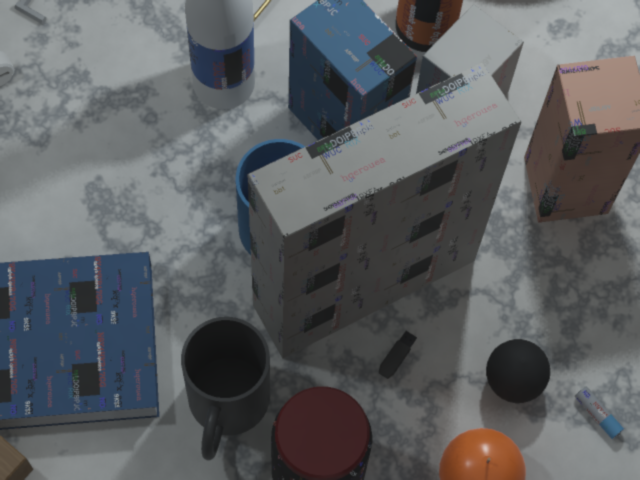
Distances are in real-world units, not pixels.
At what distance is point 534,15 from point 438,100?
399 mm

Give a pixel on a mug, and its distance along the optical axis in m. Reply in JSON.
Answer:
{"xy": [226, 372], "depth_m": 1.337}

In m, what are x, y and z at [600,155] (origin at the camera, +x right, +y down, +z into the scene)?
(0.238, -0.072, 1.279)

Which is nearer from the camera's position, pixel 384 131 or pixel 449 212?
pixel 384 131

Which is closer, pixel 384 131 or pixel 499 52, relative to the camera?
pixel 384 131

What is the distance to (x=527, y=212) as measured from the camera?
55.44 inches

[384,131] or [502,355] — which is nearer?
[384,131]

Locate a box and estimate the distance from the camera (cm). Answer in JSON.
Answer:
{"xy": [585, 138], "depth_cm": 124.1}

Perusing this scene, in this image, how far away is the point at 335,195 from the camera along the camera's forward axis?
1095 millimetres

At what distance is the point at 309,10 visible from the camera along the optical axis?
1.291m

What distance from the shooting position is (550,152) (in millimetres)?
1322

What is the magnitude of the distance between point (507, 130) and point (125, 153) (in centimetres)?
43.8

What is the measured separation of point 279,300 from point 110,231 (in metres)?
0.239

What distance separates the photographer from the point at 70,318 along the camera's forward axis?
1.322 metres

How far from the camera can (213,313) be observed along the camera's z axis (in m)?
1.362

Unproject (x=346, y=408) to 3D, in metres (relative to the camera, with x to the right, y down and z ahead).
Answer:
(0.021, 0.134, 1.195)

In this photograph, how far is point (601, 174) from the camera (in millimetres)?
1318

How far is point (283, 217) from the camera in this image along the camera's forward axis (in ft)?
3.569

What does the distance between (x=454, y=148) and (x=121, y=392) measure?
38.4 centimetres
